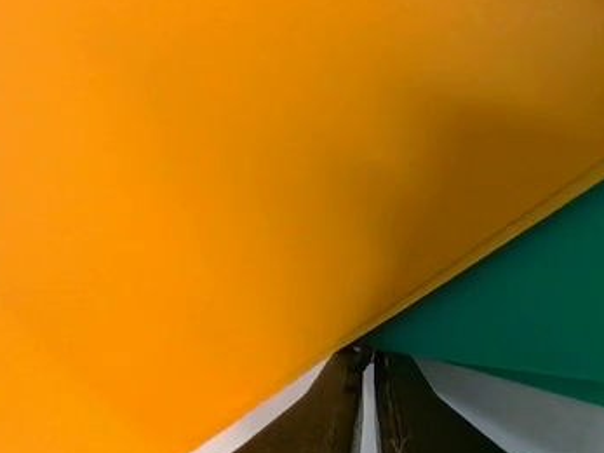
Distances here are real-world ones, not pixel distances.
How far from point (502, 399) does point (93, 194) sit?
0.091 meters

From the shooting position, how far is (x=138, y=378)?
6.12 inches

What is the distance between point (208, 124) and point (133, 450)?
0.085 meters

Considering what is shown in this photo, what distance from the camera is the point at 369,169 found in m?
0.114

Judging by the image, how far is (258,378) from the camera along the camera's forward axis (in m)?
0.139

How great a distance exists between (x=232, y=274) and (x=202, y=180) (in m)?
0.019

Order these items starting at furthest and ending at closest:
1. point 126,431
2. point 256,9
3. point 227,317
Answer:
point 126,431
point 227,317
point 256,9

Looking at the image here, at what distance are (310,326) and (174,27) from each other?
0.059 m

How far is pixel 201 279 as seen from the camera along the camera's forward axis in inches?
5.43

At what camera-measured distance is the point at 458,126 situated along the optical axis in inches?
4.10

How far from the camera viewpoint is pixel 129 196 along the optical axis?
140mm

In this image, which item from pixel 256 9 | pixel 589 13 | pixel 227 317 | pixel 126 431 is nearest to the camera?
pixel 589 13

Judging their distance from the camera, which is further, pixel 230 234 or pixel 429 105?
pixel 230 234

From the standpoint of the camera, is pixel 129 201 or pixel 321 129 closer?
pixel 321 129

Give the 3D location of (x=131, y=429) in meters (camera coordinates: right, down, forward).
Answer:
(-0.039, 0.047, 0.163)

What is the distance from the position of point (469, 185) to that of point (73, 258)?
0.294ft

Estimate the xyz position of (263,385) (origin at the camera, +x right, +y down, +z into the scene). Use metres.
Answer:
(-0.007, 0.032, 0.139)

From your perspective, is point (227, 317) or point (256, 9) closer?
point (256, 9)

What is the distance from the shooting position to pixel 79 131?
0.142 meters

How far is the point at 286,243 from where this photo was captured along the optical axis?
126 mm

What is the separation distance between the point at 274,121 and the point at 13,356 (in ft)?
0.325

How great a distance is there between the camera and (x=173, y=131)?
0.430 ft

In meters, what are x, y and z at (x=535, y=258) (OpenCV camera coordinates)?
(0.038, 0.005, 0.107)
